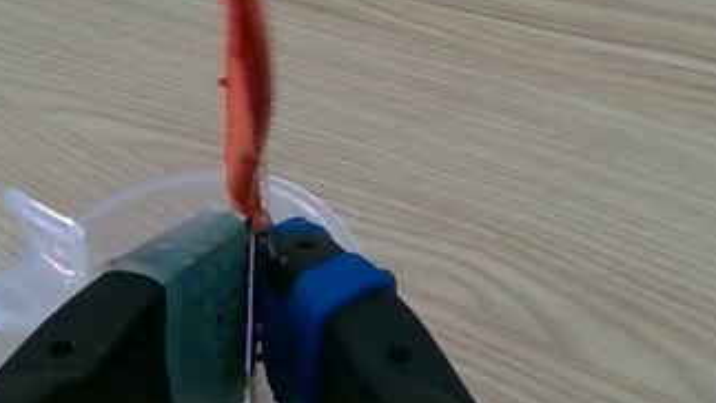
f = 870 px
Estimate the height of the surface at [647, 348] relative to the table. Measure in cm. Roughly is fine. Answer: 0cm
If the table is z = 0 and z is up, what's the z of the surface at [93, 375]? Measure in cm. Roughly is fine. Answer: 16cm
